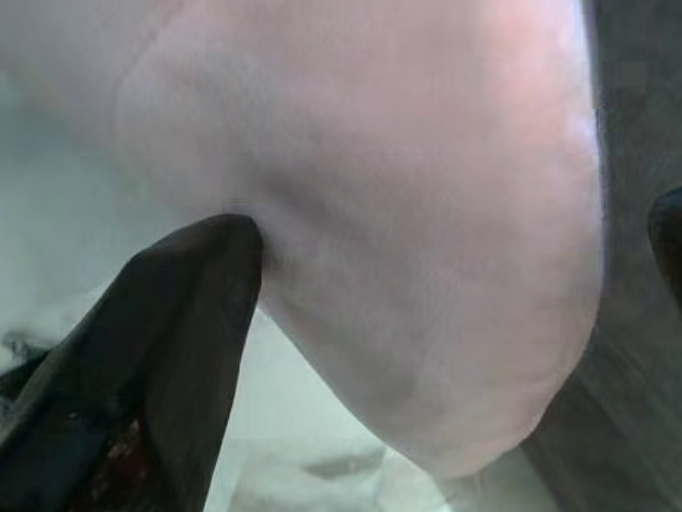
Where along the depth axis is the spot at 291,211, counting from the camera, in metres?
Approx. 0.097 metres.
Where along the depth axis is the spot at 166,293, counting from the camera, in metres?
Approx. 0.070 metres.
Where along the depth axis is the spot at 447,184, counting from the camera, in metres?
Approx. 0.084 metres.
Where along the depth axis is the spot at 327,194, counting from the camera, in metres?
Approx. 0.093 metres.
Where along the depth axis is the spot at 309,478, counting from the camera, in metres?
Approx. 0.696 metres.
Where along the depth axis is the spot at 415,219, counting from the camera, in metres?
Approx. 0.088 metres.
